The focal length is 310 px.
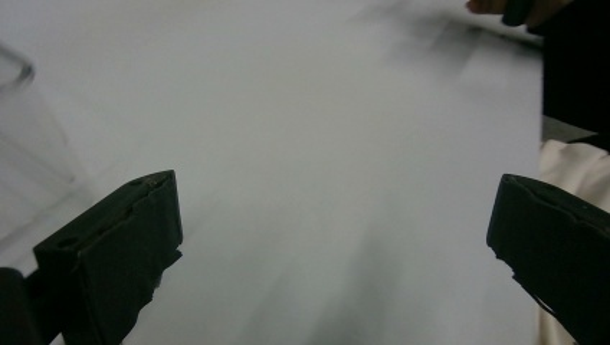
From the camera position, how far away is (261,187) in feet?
0.59

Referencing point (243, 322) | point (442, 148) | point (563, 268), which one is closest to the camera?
point (563, 268)

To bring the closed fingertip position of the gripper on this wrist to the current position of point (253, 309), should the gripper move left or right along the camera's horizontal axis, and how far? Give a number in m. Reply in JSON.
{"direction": "left", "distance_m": 0.032}

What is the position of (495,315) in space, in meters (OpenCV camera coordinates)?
(0.093, 0.070, 0.151)

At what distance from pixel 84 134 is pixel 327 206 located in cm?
15.0

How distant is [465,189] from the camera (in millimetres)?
203

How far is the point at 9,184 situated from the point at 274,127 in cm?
14.5

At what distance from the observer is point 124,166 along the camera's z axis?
174 mm

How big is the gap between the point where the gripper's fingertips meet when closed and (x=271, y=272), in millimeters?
58

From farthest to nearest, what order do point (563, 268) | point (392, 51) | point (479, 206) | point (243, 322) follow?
point (392, 51)
point (479, 206)
point (243, 322)
point (563, 268)

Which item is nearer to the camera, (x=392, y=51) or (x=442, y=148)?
(x=442, y=148)

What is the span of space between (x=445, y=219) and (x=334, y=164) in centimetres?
7.4

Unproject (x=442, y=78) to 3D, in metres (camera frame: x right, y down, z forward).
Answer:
(0.129, -0.089, 0.293)

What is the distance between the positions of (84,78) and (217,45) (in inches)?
4.20

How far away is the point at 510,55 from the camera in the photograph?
34.6 cm

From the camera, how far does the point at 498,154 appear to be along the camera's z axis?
232mm

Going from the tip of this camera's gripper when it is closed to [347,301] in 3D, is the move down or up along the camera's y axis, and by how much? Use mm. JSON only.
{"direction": "down", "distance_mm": 52}

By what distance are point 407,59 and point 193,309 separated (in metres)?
0.29

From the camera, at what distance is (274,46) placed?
28.6 cm

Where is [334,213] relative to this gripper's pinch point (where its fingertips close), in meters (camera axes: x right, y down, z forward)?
(0.007, 0.015, 0.061)

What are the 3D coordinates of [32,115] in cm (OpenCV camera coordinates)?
(-16.5, -3.4, 18.7)

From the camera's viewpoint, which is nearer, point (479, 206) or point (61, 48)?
point (479, 206)

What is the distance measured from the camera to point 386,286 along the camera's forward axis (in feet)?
0.50

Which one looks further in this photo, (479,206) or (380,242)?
(479,206)

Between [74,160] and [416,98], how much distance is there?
24.7 centimetres

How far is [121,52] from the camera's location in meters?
0.24

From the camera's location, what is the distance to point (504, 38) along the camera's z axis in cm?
37.5
